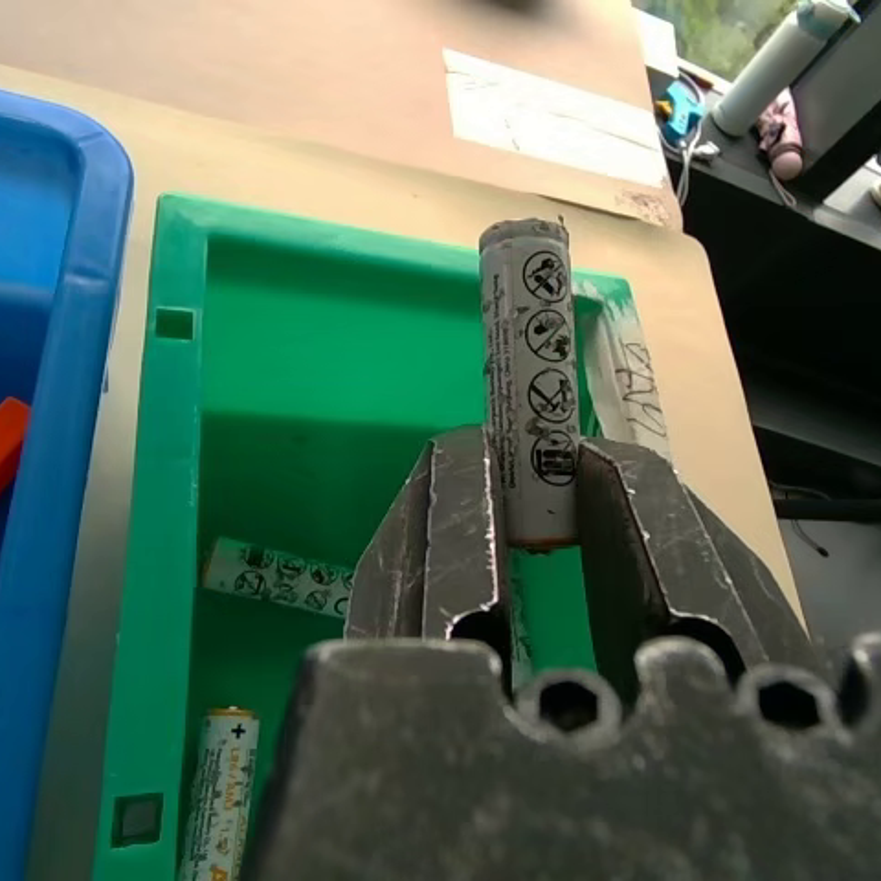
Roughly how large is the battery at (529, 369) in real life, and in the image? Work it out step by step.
Physical span: about 4.9 cm
Opposite edges: (524, 221), (536, 551)
Apparent span = sqrt((536 - 524)^2 + (551 - 221)^2) = 330 px
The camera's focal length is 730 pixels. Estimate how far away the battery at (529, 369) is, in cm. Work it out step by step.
Distance from the camera = focal length * physical span / apparent span = 730 * 4.9 / 330 = 10.8 cm
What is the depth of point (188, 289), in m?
0.156
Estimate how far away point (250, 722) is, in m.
0.180
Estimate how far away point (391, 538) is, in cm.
7.4
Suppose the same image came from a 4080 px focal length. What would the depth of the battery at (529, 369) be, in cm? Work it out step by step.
Distance from the camera = focal length * physical span / apparent span = 4080 * 4.9 / 330 = 60.6 cm
